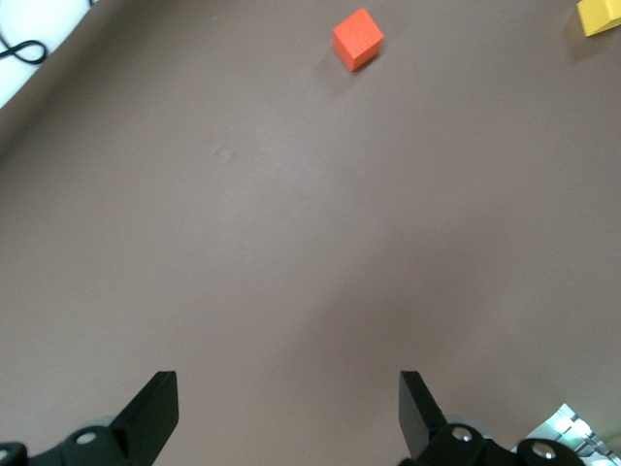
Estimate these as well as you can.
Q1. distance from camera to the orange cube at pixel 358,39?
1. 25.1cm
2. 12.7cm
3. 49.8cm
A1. 3. 49.8cm

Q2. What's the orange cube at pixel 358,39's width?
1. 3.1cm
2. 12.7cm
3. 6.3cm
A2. 3. 6.3cm

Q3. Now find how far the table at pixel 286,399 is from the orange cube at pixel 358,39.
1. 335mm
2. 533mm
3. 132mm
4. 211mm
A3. 2. 533mm

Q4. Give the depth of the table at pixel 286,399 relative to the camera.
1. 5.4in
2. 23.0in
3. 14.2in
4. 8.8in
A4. 2. 23.0in

